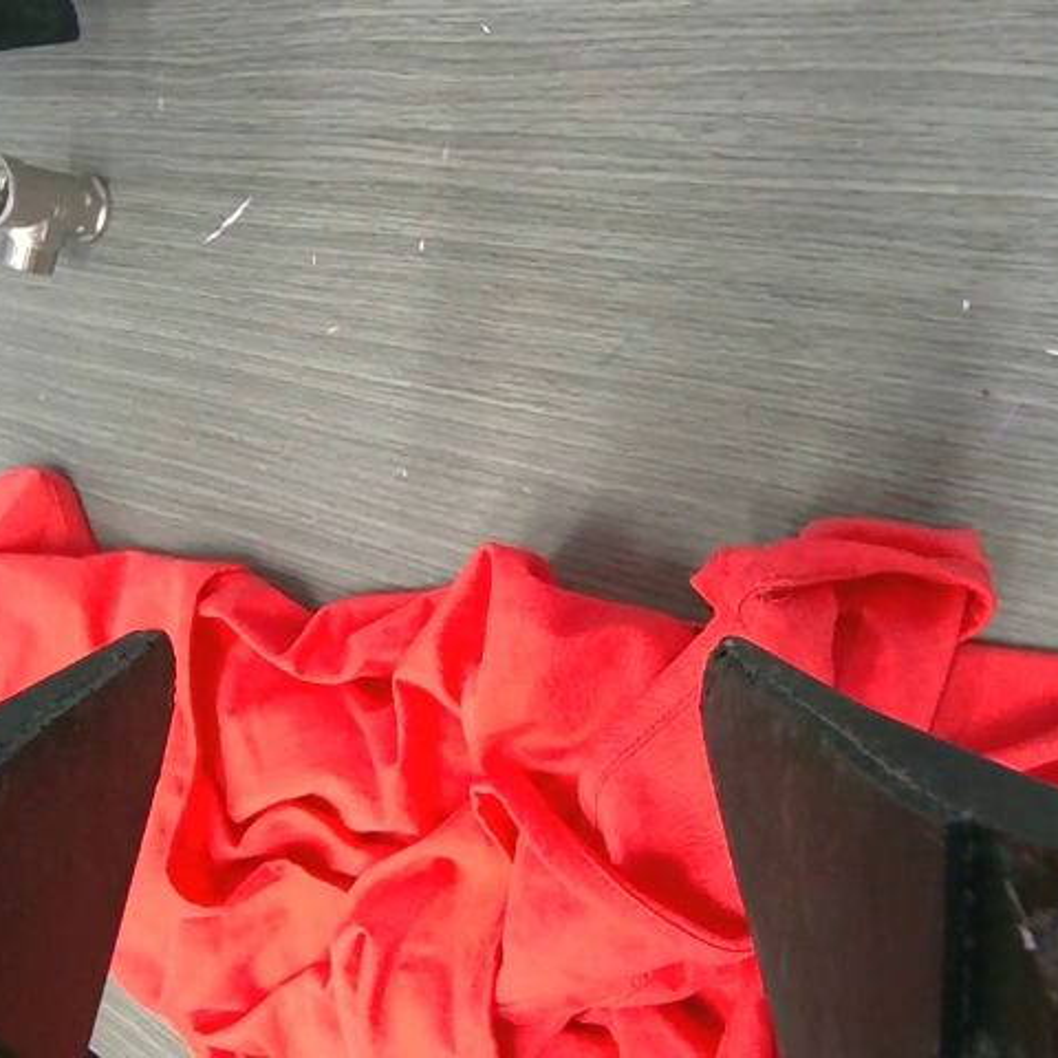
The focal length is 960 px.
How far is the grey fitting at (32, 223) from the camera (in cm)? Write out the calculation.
True span ≈ 3.7 cm
Opposite edges: (22, 269), (46, 170)
Span in pixels = √((46 - 22)² + (269 - 170)²) = 102 px
Depth = focal length × true span / span in pixels = 960 × 3.7 / 102 = 34.8 cm
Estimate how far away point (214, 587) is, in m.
0.33
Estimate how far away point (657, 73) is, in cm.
24.9
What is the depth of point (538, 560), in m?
0.26
